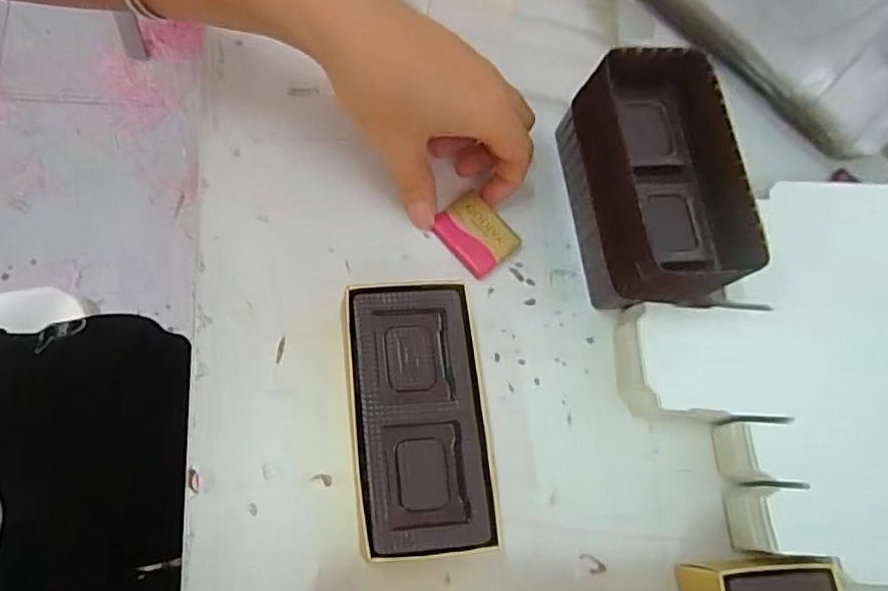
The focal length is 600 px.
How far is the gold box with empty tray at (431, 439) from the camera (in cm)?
26.6
